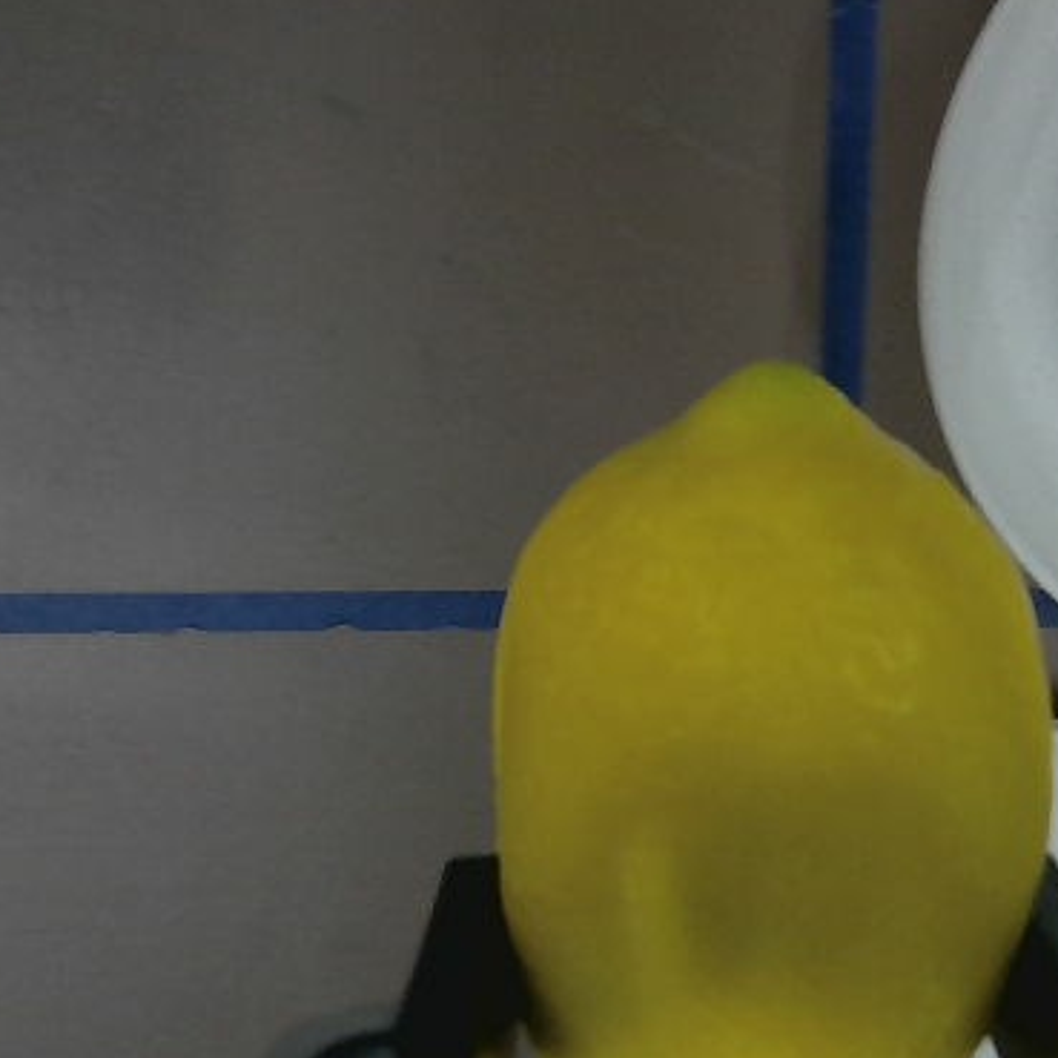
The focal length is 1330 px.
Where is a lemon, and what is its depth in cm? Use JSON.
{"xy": [772, 701], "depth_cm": 13.1}
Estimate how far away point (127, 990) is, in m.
0.339
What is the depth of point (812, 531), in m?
0.136
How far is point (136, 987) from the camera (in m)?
0.339
